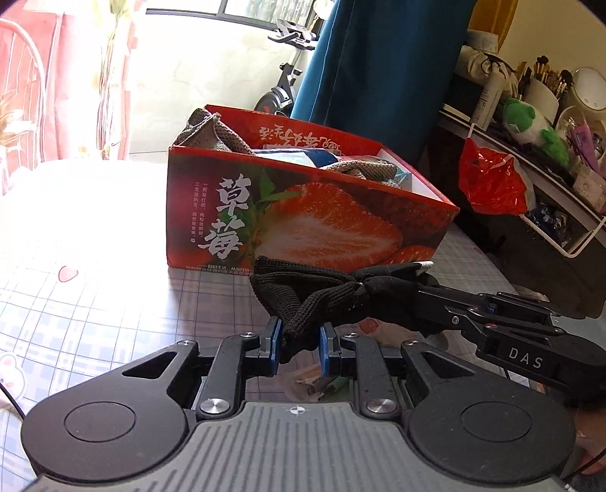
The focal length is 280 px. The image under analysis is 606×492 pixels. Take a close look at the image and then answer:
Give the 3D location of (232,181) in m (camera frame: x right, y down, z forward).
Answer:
(-0.055, -0.061, 0.225)

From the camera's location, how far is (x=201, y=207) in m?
0.235

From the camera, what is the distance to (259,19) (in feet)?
5.111

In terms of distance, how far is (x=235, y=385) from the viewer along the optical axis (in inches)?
2.73

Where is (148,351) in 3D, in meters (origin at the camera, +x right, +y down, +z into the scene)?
(-0.120, 0.077, 0.195)

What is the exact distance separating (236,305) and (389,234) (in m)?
0.170

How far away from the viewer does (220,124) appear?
260mm

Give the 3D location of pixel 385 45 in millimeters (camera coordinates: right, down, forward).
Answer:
(164, -396, 409)

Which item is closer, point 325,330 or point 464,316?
point 325,330

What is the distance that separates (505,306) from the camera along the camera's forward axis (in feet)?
0.579

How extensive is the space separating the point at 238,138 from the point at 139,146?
1862mm

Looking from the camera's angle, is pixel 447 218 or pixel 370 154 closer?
pixel 447 218

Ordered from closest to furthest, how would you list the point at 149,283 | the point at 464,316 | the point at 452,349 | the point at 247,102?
1. the point at 464,316
2. the point at 149,283
3. the point at 452,349
4. the point at 247,102

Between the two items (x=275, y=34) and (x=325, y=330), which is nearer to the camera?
(x=325, y=330)

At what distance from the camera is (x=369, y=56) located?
0.427 metres

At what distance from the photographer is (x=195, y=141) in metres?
0.213

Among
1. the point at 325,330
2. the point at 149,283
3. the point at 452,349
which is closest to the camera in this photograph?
the point at 325,330

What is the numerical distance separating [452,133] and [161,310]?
0.680 m

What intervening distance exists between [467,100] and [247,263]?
66.2cm

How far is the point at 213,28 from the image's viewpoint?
138.0 cm

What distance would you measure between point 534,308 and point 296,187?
222mm

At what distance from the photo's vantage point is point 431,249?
12.36 inches

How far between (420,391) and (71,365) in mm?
234
